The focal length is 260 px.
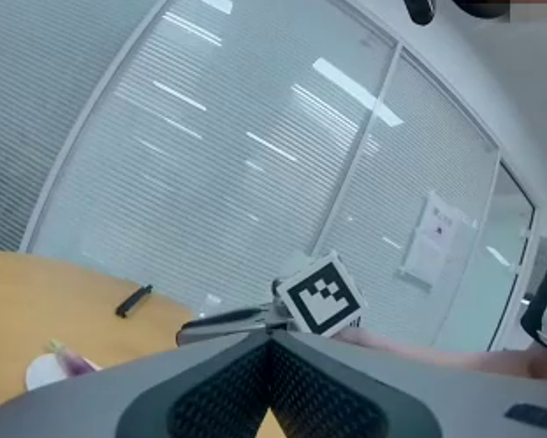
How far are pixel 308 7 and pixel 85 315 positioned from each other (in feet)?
5.065

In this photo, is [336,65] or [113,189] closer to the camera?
[113,189]

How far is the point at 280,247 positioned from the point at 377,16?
1330mm

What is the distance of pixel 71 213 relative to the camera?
0.882 meters

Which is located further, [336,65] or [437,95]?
[437,95]

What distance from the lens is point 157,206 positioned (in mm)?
979

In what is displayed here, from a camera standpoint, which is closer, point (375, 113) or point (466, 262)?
point (375, 113)

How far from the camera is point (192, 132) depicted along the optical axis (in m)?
0.992

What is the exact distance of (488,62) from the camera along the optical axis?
1.530 metres

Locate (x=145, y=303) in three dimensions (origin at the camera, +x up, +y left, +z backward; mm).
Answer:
(-298, 441, -848)

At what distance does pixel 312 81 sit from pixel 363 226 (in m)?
0.724

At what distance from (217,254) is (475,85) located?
202.0 cm

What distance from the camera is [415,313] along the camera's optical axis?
142.3cm

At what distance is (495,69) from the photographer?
1543mm

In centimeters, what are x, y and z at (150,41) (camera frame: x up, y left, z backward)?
(73.4, 51.2, -90.0)

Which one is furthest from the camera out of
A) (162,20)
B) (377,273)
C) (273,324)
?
(377,273)

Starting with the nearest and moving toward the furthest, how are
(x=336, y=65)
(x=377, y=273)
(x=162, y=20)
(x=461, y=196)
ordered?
(x=162, y=20), (x=336, y=65), (x=377, y=273), (x=461, y=196)

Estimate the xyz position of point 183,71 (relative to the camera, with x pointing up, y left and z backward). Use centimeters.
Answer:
(60.3, 36.7, -95.5)

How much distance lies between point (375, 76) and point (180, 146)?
40.77 inches

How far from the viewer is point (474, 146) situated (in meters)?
1.479

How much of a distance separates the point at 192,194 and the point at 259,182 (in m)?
0.278

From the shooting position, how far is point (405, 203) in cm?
132.0

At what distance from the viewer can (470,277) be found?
5.203 feet
